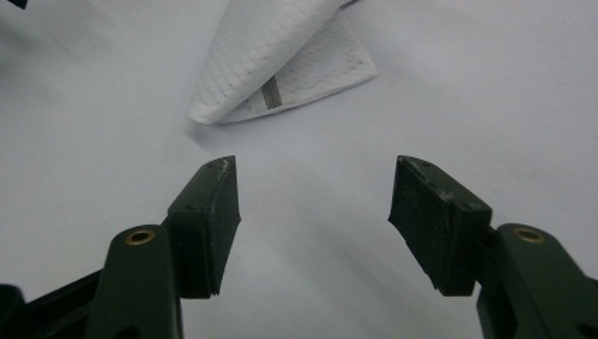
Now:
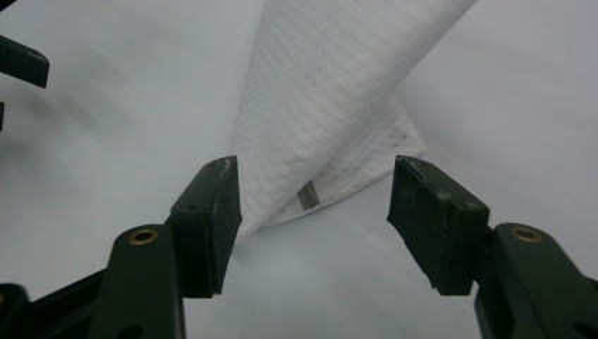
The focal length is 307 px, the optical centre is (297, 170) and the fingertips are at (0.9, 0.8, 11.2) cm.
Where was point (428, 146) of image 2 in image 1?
[379, 70]
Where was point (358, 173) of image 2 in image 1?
[319, 85]
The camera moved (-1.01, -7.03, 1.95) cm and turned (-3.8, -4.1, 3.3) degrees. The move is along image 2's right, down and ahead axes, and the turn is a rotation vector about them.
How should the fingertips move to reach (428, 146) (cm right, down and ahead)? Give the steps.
Same point in image 1: (379, 70)
Lens distortion: small
With the camera's turn undone = (379, 70) rotated by (3.8, 4.1, -3.3) degrees = (399, 39)
Disparity in y = 39 − 146 = -107 px
Pixels from centre = 39 − 170 = -131 px
Depth = (focal length × move down − pixels from centre × move ahead) / disparity = (307 × (-7.03) − (-131) × 1.95) / (-107) = (-2158.21 − (-255.45)) / (-107) = -1902.76 / (-107) = 17.8 cm
Right of the camera = (x − centre x) × depth / focal length = (428 − 297) × 17.8 / 307 = 7.6 cm
Down from the camera = (y − centre y) × depth / focal length = (146 − 170) × 17.8 / 307 = -1.4 cm
Offset = (right, down, depth) − fingertips = (7.6, -1.4, 17.8) − (0.9, 0.8, 11.2) = (6.7, -2.2, 6.6) cm
If I closed now, would that point be between the fingertips? no
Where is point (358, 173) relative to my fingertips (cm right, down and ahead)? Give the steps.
Same point in image 1: (319, 85)
Lens distortion: small
With the camera's turn undone = (319, 85) rotated by (3.8, 4.1, -3.3) degrees = (336, 60)
Disparity in y = 60 − 173 = -113 px
Pixels from centre = 60 − 170 = -110 px
Depth = (focal length × move down − pixels from centre × move ahead) / disparity = (307 × (-7.03) − (-110) × 1.95) / (-113) = (-2158.21 − (-214.5)) / (-113) = -1943.71 / (-113) = 17.2 cm
Right of the camera = (x − centre x) × depth / focal length = (358 − 297) × 17.2 / 307 = 3.4 cm
Down from the camera = (y − centre y) × depth / focal length = (173 − 170) × 17.2 / 307 = 0.2 cm
Offset = (right, down, depth) − fingertips = (3.4, 0.2, 17.2) − (0.9, 0.8, 11.2) = (2.5, -0.6, 6.0) cm
If I closed now, would that point be between the fingertips? no
